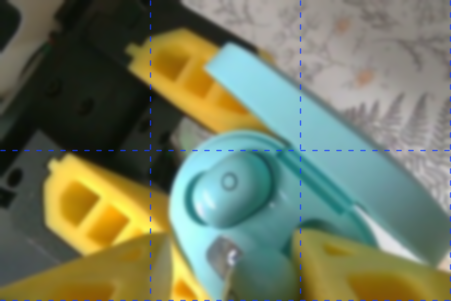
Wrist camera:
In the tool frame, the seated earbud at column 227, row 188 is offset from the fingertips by 0.1 centimeters left, 0.8 centimeters up and 1.2 centimeters forward.
